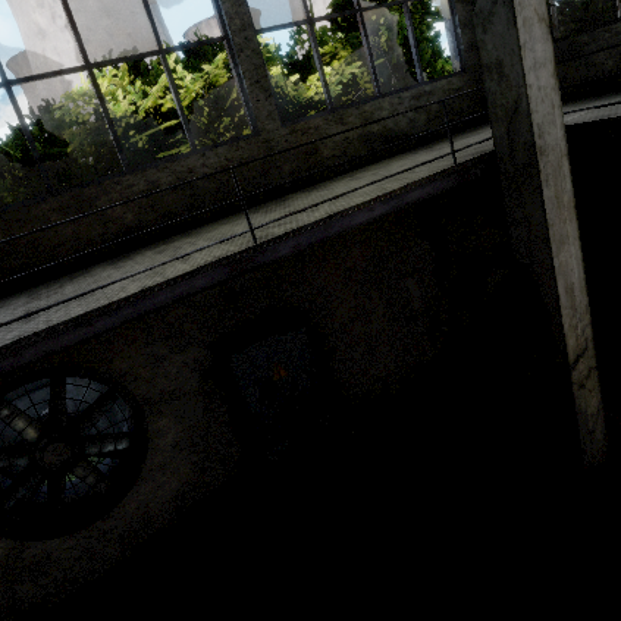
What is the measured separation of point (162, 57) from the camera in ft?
18.2

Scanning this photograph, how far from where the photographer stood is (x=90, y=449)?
19.7ft

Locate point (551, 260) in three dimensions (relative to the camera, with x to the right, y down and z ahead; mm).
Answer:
(2499, -548, 5098)

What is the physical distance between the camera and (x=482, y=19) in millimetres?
4503

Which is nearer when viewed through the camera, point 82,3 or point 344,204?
point 344,204

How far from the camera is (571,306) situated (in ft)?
17.6

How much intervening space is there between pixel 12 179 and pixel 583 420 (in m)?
19.7

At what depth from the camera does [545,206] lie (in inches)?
192

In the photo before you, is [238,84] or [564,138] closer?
[564,138]

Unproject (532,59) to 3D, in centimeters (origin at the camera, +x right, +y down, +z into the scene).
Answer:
(209, -239, 443)

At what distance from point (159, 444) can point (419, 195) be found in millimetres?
4637

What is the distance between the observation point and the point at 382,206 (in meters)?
4.63

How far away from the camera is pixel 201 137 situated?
1050 centimetres

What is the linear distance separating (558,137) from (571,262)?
1.33 m

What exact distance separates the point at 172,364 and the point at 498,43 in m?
5.27

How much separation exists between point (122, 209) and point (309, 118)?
3.01 meters

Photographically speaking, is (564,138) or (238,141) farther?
(238,141)

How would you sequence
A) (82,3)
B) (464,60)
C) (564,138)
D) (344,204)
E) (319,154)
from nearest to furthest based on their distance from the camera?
(344,204), (564,138), (319,154), (464,60), (82,3)

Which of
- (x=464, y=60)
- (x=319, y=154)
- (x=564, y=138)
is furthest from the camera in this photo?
(x=464, y=60)

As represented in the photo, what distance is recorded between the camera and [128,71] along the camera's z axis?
11526 millimetres

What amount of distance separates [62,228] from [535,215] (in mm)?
5279

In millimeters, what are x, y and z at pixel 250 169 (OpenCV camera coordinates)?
(-845, -1974, 6338)

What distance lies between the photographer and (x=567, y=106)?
23.1 ft
